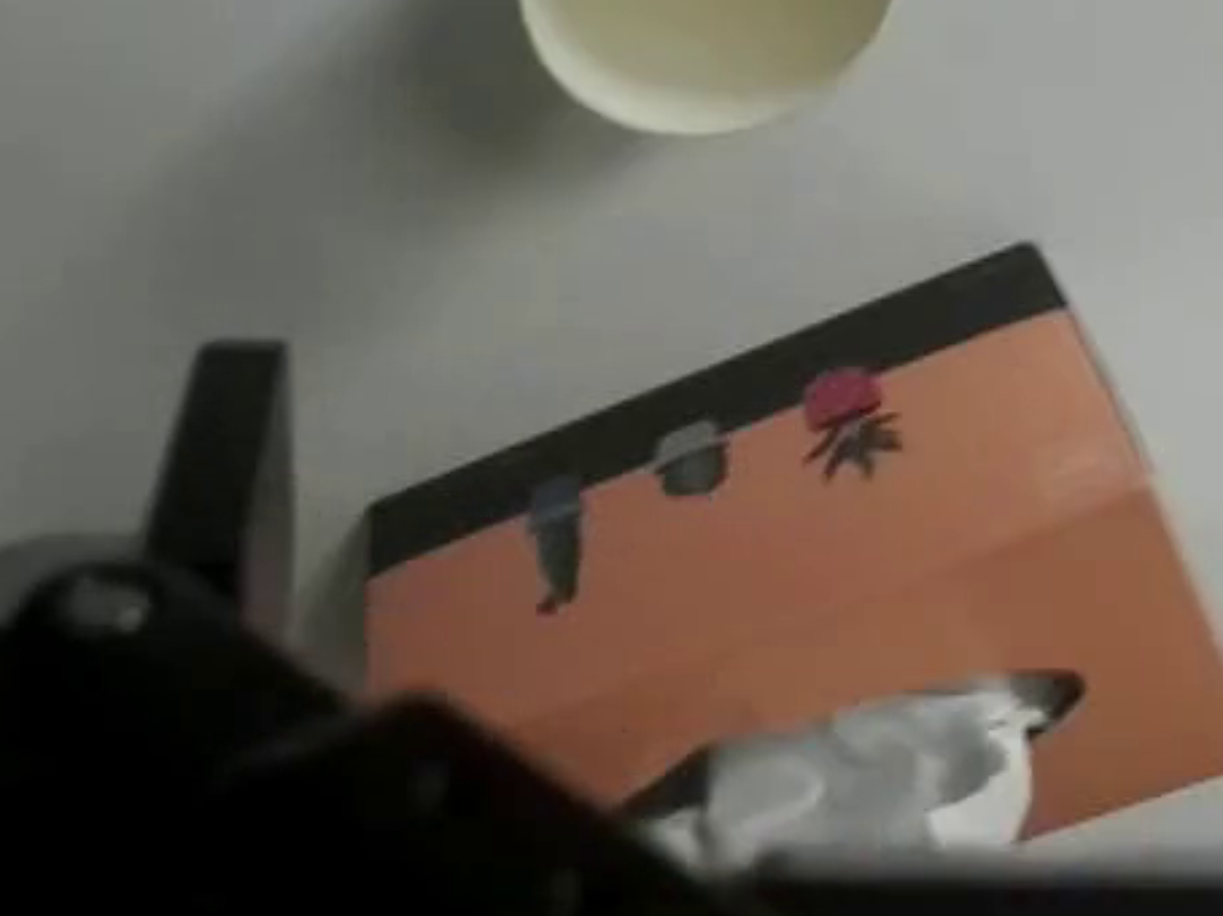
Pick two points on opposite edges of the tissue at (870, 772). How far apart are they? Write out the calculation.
Physical span ≈ 10.7 cm
Edges: (656, 792), (1029, 758)
Span in pixels = √((1029 − 656)² + (792 − 758)²) = 375 px
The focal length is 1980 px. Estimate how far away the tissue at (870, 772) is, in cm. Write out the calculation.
Distance = focal length × physical span ÷ span in pixels = 1980 × 10.7 ÷ 375 = 56.5 cm
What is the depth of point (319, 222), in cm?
61.2
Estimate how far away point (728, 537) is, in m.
0.57
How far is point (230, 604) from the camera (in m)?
0.12
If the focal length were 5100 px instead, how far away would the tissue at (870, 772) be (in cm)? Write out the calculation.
Distance = focal length × physical span ÷ span in pixels = 5100 × 10.7 ÷ 375 = 145.5 cm
